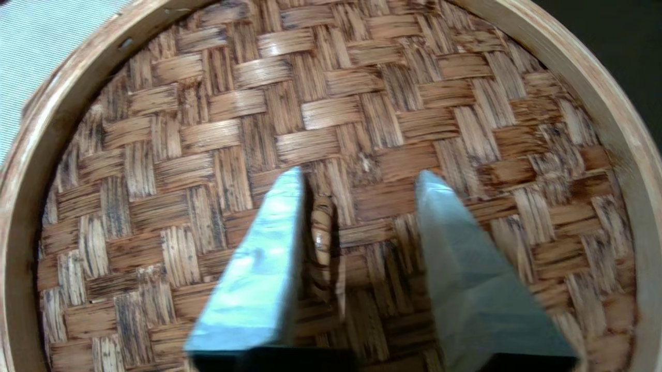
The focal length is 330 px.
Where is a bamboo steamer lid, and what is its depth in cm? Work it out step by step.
Location: (371, 91)
Edge pixels: (50, 186), (618, 186)
Span in pixels = 618 - 50 = 568 px
Physical span ≈ 23.7 cm
Depth = focal length · physical span / span in pixels = 330 · 23.7 / 568 = 13.8 cm
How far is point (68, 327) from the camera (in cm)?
12.7
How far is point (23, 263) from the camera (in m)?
0.128
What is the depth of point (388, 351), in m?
0.123
